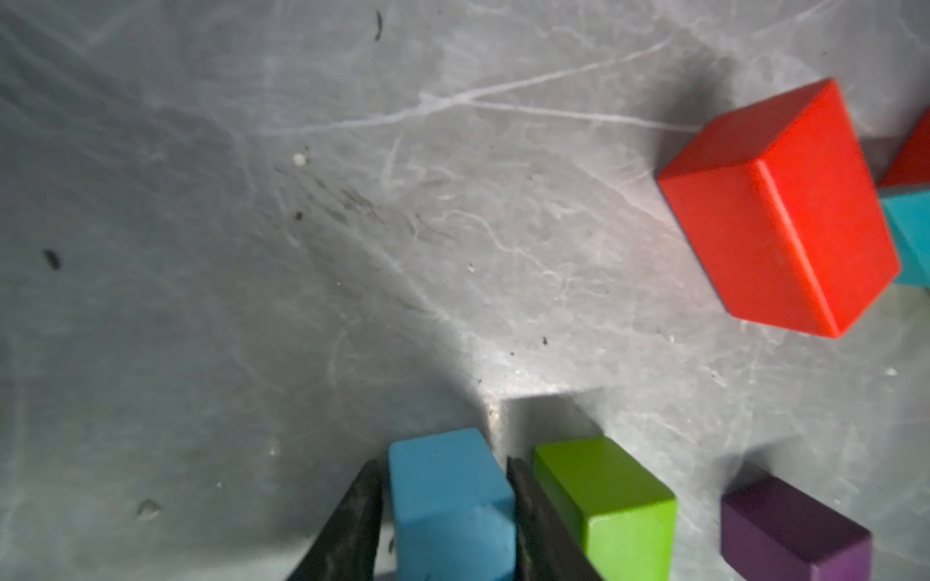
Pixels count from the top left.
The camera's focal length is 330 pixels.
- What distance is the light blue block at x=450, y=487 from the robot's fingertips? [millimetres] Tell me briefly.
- I estimate 19 millimetres.
